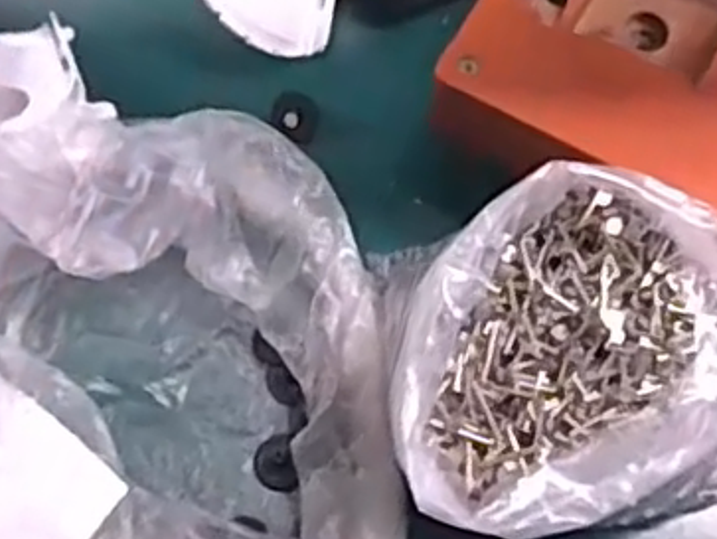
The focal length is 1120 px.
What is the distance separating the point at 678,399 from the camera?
322 millimetres

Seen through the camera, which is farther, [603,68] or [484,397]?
[603,68]

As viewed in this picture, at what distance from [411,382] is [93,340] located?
154 millimetres

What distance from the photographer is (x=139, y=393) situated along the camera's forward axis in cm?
42.2

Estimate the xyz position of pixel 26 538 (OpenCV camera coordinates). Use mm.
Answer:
(-109, 88, 384)

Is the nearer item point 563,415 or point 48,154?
point 563,415

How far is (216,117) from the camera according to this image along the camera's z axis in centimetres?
40.5

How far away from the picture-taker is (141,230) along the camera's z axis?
0.40 metres

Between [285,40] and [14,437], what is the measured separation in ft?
0.61

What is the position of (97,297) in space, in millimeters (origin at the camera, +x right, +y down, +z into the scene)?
(-98, 10, 433)

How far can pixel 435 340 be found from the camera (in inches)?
12.93

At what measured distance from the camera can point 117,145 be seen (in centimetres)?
39.1

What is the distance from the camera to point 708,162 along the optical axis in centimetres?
37.9

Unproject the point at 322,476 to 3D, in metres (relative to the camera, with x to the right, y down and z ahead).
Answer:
(-0.012, 0.070, 0.386)

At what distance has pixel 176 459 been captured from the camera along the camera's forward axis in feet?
1.36

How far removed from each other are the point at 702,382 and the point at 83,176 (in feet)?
0.70

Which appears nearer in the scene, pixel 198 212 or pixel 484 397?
pixel 484 397

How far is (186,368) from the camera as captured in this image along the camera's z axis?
42.6cm

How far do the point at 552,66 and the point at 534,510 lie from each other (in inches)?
6.34

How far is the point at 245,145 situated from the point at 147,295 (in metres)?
0.07

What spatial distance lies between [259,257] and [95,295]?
0.217 ft
